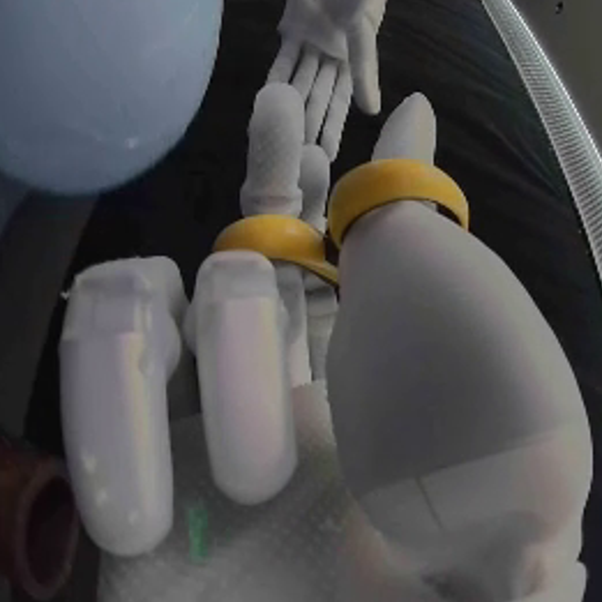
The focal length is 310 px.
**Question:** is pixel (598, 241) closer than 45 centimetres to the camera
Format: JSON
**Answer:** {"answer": false}

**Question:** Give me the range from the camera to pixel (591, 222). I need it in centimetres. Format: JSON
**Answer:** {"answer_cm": 101.9}

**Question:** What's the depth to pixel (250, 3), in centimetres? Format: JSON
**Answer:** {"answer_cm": 102.2}

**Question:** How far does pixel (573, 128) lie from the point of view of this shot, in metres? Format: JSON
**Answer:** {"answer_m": 1.092}

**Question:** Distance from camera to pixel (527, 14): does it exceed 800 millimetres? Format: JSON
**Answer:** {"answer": true}

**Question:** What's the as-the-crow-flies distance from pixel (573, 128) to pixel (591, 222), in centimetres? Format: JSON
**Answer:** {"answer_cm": 45.7}

